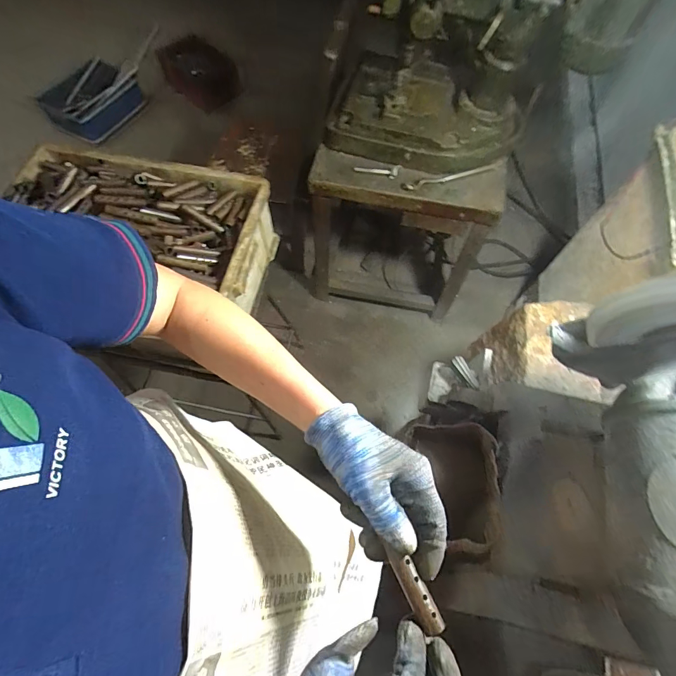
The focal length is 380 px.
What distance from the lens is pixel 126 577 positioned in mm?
204

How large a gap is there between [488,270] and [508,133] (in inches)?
31.35

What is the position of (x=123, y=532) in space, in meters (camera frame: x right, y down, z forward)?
(-0.118, 0.107, 0.207)

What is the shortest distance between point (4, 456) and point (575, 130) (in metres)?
2.40

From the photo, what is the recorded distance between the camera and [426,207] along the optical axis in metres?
0.99

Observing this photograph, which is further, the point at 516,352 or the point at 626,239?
the point at 626,239

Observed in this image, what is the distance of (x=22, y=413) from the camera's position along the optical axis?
0.17 metres

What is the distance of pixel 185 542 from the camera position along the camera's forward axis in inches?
9.88

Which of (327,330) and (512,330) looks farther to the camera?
(327,330)

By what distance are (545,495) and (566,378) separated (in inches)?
12.45

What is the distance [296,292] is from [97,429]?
138.3 cm

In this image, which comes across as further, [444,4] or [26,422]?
[444,4]

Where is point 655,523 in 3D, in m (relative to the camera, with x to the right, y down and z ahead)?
(0.283, 0.166, 0.335)

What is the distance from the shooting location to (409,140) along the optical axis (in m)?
0.98

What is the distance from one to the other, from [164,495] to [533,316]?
806 millimetres

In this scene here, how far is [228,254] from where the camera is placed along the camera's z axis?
2.244 feet

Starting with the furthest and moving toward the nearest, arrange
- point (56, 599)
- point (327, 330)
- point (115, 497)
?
point (327, 330) > point (115, 497) > point (56, 599)

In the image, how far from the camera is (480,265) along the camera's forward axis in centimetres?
168.3

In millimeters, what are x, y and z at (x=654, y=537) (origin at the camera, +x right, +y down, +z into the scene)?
(280, 176, 332)

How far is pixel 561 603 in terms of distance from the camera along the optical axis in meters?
0.50

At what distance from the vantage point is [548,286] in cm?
128.7

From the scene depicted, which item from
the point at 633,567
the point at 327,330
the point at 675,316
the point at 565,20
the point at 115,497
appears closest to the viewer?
the point at 115,497

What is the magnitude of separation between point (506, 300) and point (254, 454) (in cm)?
129.2
